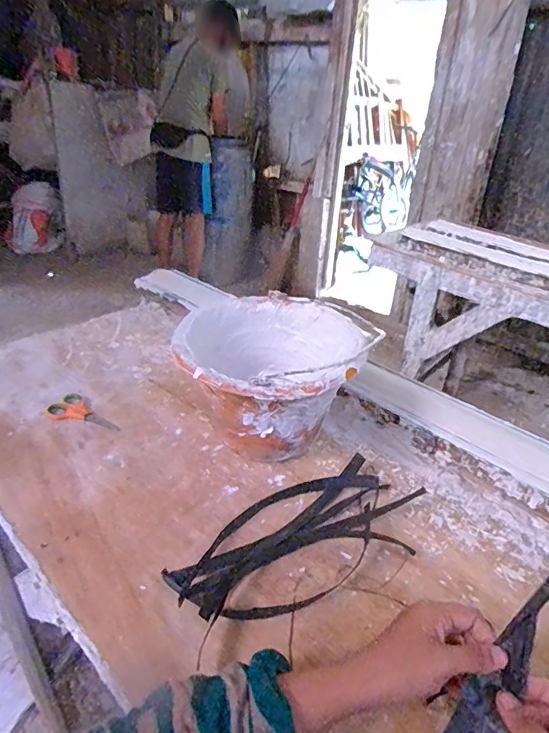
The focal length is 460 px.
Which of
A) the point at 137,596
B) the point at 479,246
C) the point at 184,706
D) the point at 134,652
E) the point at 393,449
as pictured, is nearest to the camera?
the point at 184,706

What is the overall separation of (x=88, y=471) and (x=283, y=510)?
267mm

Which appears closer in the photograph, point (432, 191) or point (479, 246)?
point (479, 246)

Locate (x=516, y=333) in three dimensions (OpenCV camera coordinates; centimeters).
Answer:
(123.2, -16.6, 234.7)

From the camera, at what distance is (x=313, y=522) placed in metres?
0.568

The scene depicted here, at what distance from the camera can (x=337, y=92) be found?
2529 millimetres

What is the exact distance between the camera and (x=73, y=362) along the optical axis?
0.835 meters

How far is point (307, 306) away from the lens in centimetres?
70.3

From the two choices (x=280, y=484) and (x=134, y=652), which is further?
(x=280, y=484)

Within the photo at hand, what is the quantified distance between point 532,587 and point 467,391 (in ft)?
6.361

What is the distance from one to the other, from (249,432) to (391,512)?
8.13 inches

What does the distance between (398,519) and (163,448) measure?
33.9 centimetres

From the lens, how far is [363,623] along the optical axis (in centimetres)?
46.7

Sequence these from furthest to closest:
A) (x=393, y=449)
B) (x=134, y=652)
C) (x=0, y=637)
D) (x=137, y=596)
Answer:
1. (x=0, y=637)
2. (x=393, y=449)
3. (x=137, y=596)
4. (x=134, y=652)

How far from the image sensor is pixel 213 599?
1.516ft

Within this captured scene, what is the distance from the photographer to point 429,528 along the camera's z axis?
1.878 feet

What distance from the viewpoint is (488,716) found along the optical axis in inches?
13.44

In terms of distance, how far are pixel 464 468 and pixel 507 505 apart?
7.0 centimetres

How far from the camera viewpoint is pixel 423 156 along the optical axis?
2339 mm

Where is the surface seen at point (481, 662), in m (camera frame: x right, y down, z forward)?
(0.158, 0.226, 0.352)

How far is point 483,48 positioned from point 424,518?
208.6 cm

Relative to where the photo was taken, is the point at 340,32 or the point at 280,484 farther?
the point at 340,32

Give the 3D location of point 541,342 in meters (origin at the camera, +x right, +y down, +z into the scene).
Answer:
(1.323, -0.117, 2.289)
